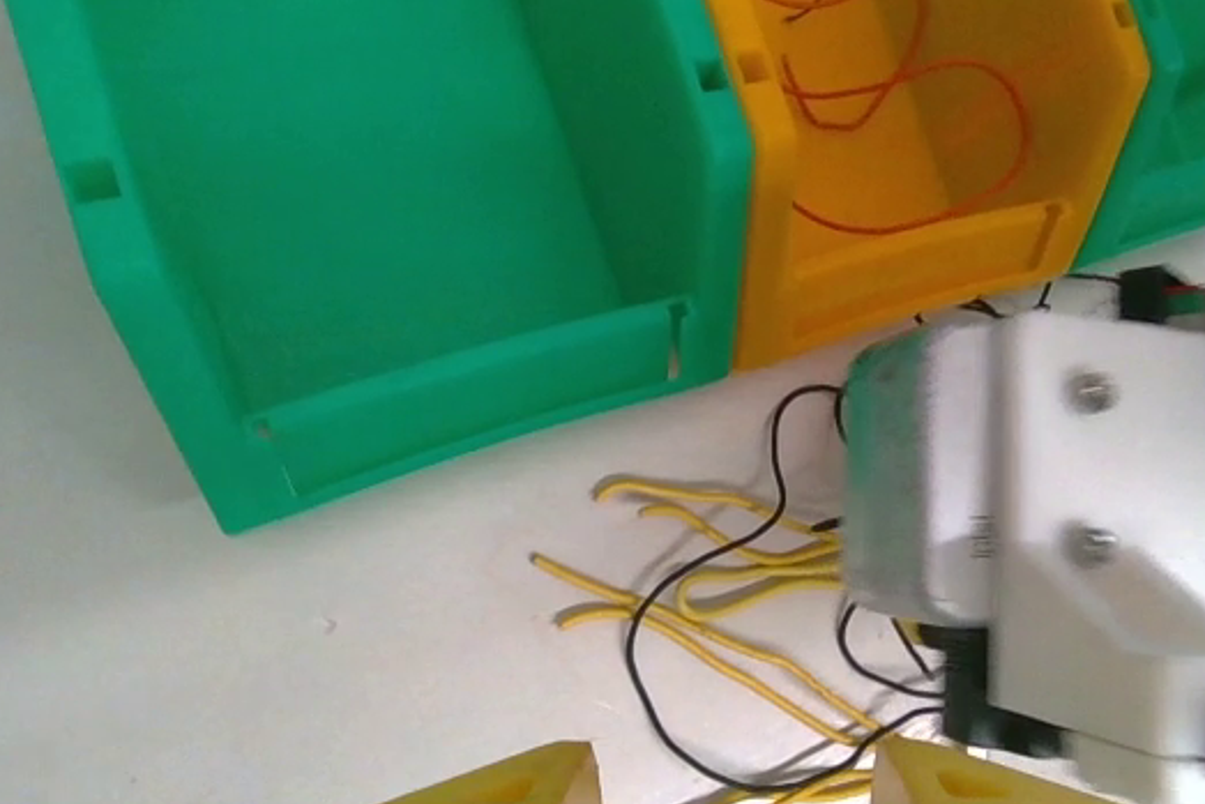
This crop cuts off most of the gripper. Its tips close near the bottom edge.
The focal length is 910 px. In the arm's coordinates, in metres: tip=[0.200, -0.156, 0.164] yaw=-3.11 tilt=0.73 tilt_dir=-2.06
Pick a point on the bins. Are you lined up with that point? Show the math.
Bins: at (374, 153)
Going straight down, the gripper lands at: (495, 685)
Error right in the image ≈ -0.037 m
Error up in the image ≈ 0.134 m
Image right, in the arm's axes = (cos(yaw), sin(yaw)) = (cos(-3.11), sin(-3.11)) = (-1.000, -0.032)
Image up, in the arm's axes = (-sin(yaw), cos(yaw)) = (0.032, -1.000)
Move = error right × image right + error up × image up = -0.037 × (-1.000, -0.032) + 0.134 × (0.032, -1.000) = (0.041, -0.133) m
Target = tip + move = (0.200, -0.156) + (0.041, -0.133) = (0.241, -0.289) m
Length of the move = √(0.041² + (-0.133)²) = 0.139 m
Lined up (within 0.02 m)? 0.139 ≥ 0.02, so no
